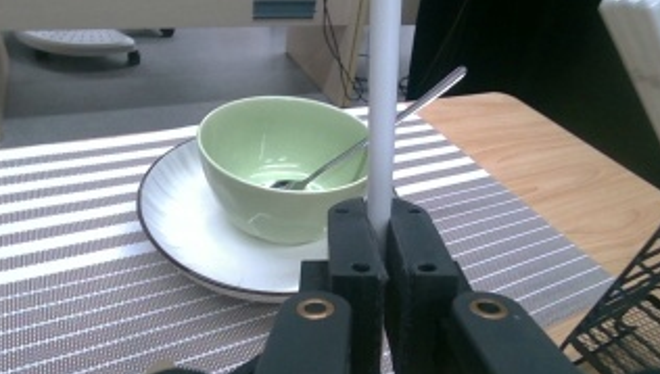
The spot at pixel column 253, row 241 nearer to the lens than the spot at pixel column 161, row 347? Write 1 for yes and 0 for no. 0
Need depth of the spot at pixel column 335, row 34 from the camera. Close to 1.619 meters.
What's the z-distance of the spot at pixel column 577, row 13 from the camera? 1.100 meters, roughly.
Pick the farther one: the spot at pixel column 596, row 187 or the spot at pixel column 615, row 88. The spot at pixel column 615, row 88, by depth.
Depth to the spot at pixel column 579, row 326, please. About 0.254 meters.
Next, the distance between the spot at pixel column 577, row 13 and the spot at pixel column 596, row 187. Around 0.837 meters.
How far is the spot at pixel column 253, row 241 located from the spot at pixel column 615, row 88? The distance is about 1.044 meters.
